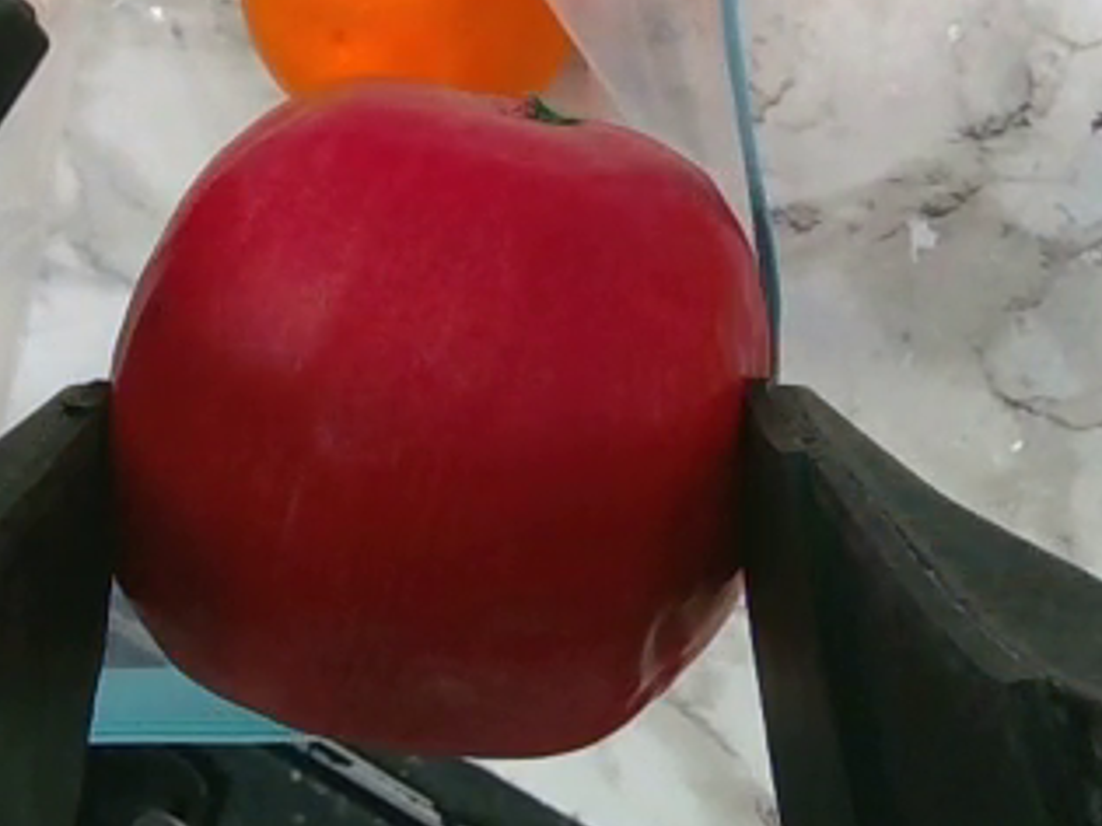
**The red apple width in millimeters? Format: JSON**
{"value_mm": 60}

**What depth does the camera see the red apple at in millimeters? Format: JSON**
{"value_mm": 120}

